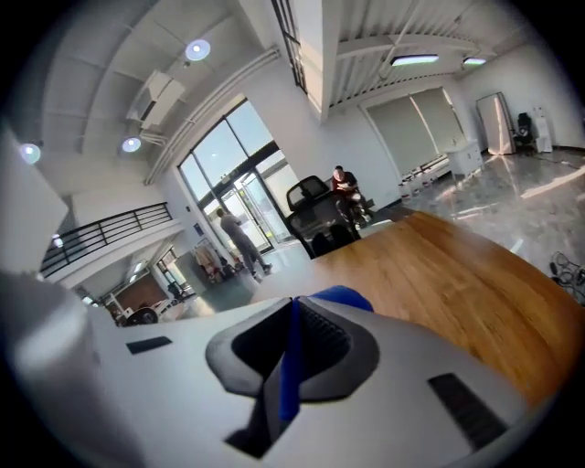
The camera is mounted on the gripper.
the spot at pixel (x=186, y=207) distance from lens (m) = 4.30
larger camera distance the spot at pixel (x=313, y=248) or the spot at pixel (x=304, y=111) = spot at pixel (x=304, y=111)
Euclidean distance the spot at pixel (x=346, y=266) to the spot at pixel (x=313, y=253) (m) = 0.57
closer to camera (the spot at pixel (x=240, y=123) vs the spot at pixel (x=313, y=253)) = spot at pixel (x=313, y=253)
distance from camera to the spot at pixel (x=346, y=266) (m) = 0.56
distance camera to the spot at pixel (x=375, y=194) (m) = 3.12
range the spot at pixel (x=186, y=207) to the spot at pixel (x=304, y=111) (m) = 4.93
